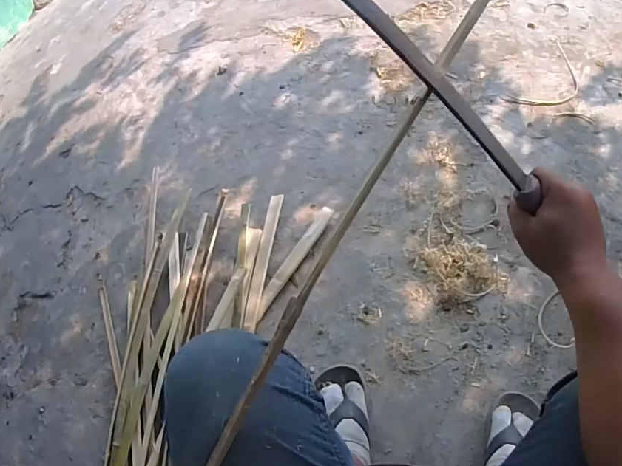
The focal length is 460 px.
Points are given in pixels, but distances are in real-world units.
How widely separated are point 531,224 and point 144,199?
0.91 meters

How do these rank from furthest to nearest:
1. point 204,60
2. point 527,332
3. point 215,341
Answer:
point 204,60
point 527,332
point 215,341

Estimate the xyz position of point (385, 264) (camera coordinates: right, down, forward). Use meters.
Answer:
(0.146, 0.062, 0.890)

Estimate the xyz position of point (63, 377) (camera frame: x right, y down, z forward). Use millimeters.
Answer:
(-536, 286, 826)

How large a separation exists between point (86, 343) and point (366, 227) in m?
0.64

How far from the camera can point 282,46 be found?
1.29 m

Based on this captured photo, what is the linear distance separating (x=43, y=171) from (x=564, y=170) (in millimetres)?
1378

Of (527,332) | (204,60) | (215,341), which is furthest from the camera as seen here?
(204,60)

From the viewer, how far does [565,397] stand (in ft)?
1.31

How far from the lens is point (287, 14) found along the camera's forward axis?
4.597 ft

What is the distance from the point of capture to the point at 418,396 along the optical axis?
75.6 centimetres

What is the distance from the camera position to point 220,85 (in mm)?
1247

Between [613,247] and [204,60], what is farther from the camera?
[204,60]

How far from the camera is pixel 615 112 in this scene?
970mm

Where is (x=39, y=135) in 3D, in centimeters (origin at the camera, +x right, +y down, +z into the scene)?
(-87.2, -32.3, 123.8)

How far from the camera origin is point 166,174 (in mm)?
1084

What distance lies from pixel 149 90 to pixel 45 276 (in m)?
0.64

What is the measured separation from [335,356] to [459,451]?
0.926 ft

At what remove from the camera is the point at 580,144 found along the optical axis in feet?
3.10

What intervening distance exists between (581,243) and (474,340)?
472 millimetres

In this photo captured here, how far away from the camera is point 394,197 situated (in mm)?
961
